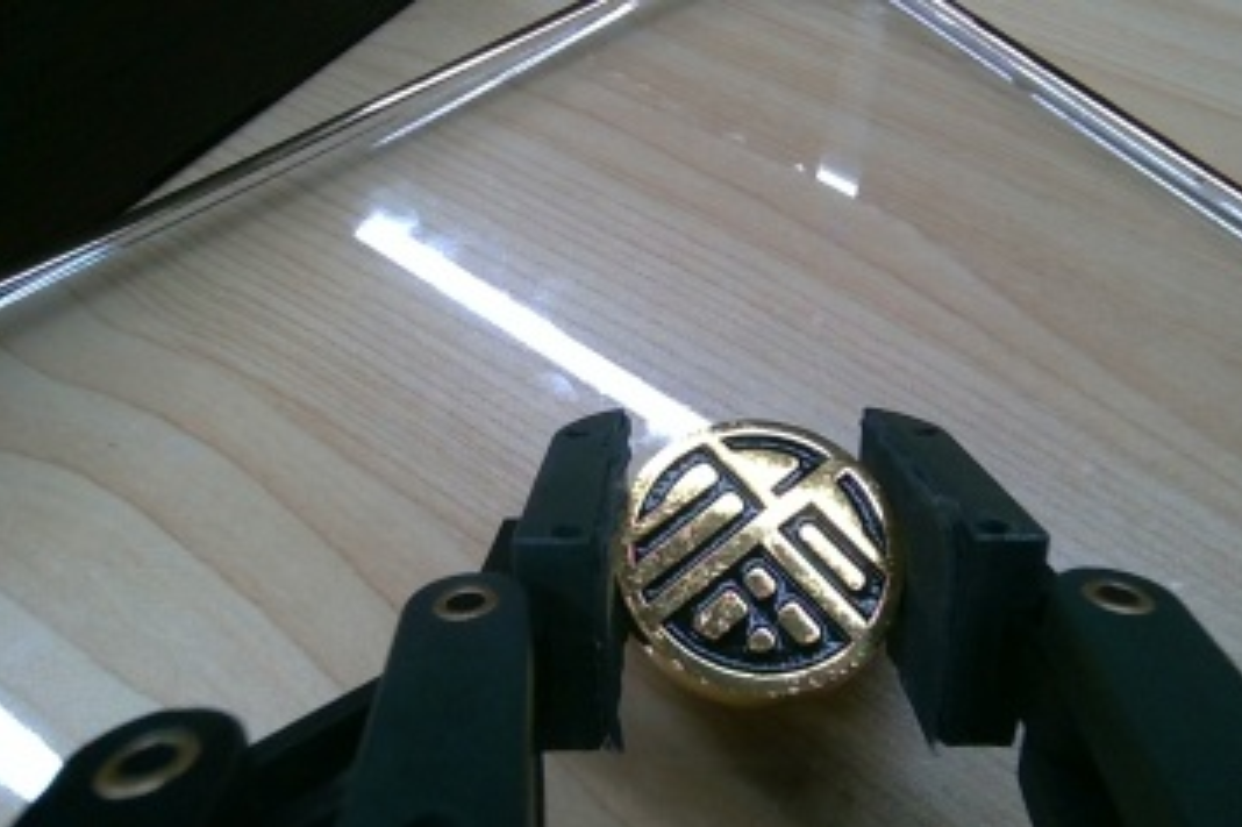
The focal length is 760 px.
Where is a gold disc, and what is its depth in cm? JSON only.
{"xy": [758, 580], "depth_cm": 7.7}
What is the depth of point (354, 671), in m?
0.108
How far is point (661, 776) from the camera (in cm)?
10.1
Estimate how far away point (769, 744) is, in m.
0.102
